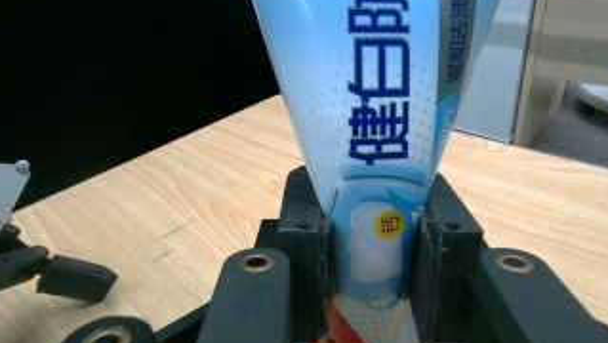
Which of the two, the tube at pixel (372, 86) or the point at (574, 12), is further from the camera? The point at (574, 12) is further.
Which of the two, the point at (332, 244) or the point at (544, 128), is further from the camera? The point at (544, 128) is further.
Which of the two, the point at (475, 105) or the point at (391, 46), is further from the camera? The point at (475, 105) is further.
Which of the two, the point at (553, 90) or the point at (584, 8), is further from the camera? The point at (553, 90) is further.
